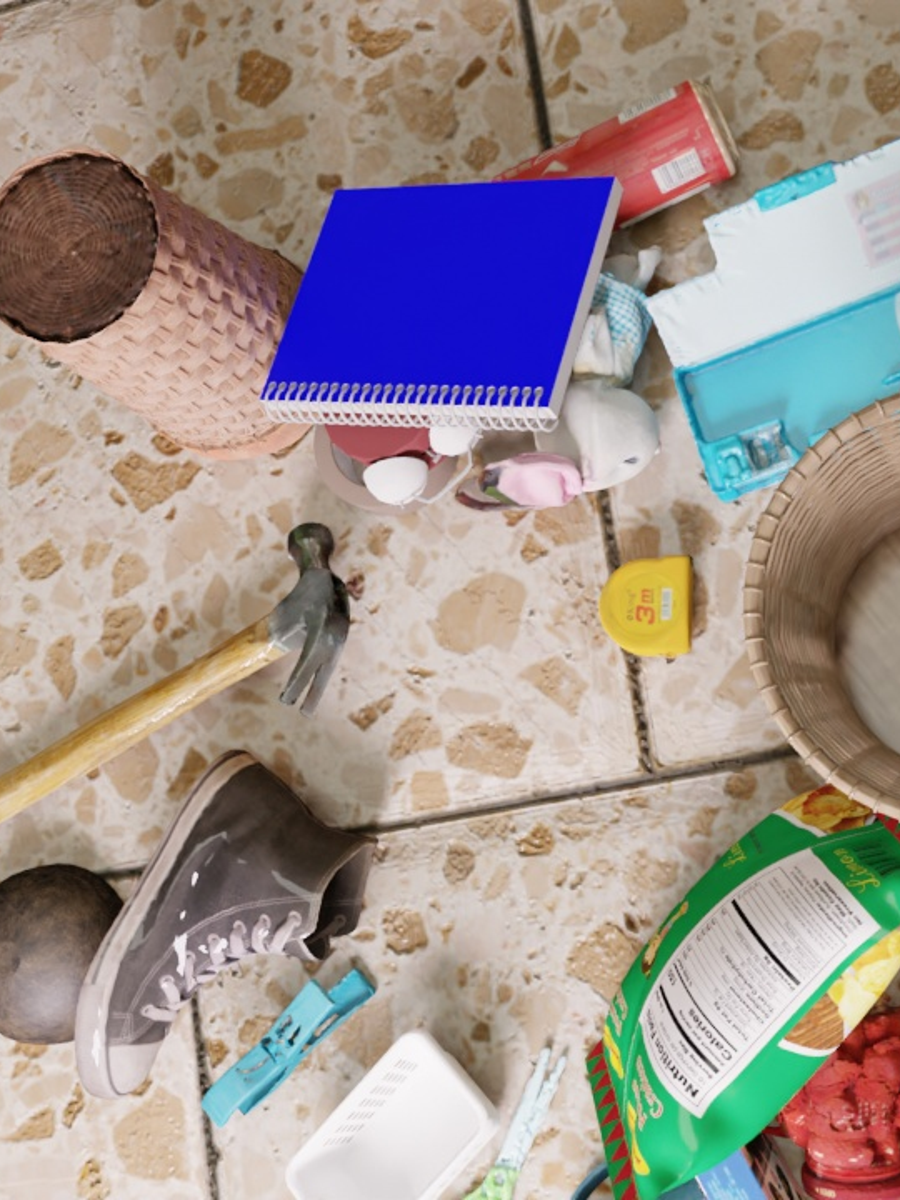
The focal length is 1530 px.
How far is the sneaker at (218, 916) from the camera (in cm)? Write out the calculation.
Edges: (303, 800), (91, 1094)
True span parallel to the image plane ~ 23.2 cm
Span in the image = sqrt((303 - 91)**2 + (1094 - 800)**2) = 362 px
Depth = focal length * true span / span in the image = 1530 * 23.2 / 362 = 98.1 cm
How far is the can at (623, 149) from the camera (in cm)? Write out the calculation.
Edges: (500, 180), (700, 83)
True span parallel to the image plane ~ 14.6 cm
Span in the image = sqrt((700 - 500)**2 + (180 - 83)**2) = 222 px
Depth = focal length * true span / span in the image = 1530 * 14.6 / 222 = 100.6 cm
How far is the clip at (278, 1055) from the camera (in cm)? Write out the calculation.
Edges: (207, 1116), (361, 968)
True span parallel to the image plane ~ 13.3 cm
Span in the image = sqrt((361 - 207)**2 + (1116 - 968)**2) = 214 px
Depth = focal length * true span / span in the image = 1530 * 13.3 / 214 = 95.1 cm
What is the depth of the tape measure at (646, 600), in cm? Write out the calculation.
Edges: (646, 558), (646, 657)
True span parallel to the image plane ~ 6.3 cm
Span in the image = 657 - 558 = 99 px
Depth = focal length * true span / span in the image = 1530 * 6.3 / 99 = 97.4 cm
